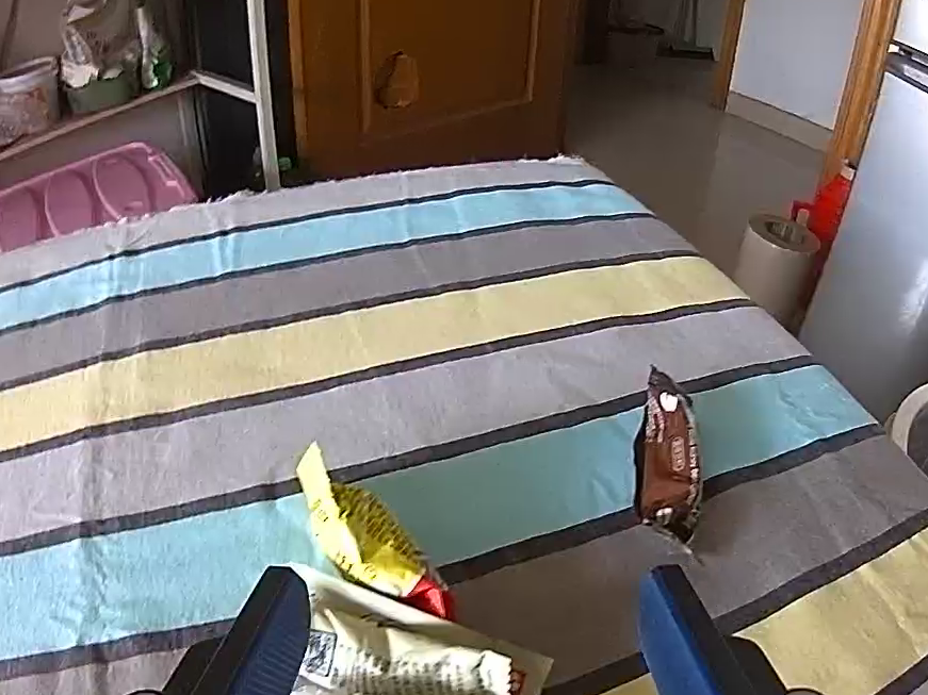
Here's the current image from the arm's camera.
<question>Locate the white paper roll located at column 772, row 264 in 3D relative to the camera. Output x, y, z in millimetres, where the axes are x right, y down, z forward.</question>
<answer>(476, -230, 967)</answer>
<question>Give the yellow packet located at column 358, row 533's coordinates in the camera frame, in millimetres, with axes x right, y down, z forward.</question>
<answer>(-34, 36, 181)</answer>
<question>Using a camera-centered coordinate system with x right, y down, z forward, where is the brown snack-bar wrapper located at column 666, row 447, in millimetres?</question>
<answer>(69, 15, 234)</answer>
